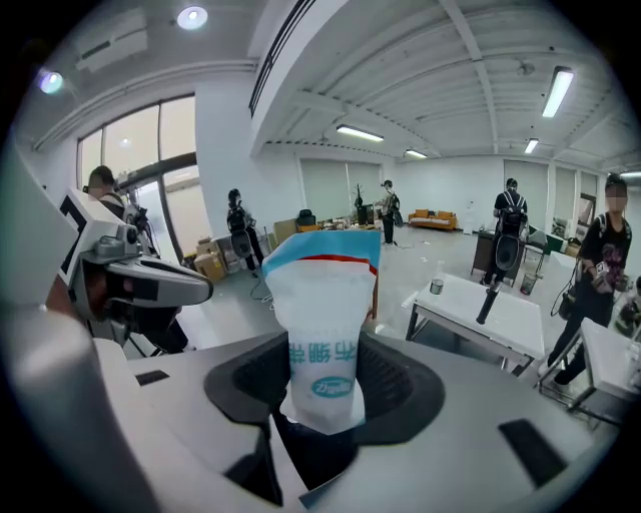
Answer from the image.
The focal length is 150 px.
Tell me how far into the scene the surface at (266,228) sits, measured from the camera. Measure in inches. 145.6 in
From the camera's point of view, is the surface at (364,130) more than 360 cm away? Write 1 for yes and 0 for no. 0
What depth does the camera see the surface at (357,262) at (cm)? 9.8 cm
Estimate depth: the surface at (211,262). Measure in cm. 250.3 cm
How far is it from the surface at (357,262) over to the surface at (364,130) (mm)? 3466 mm
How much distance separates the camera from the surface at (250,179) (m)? 3.188 m
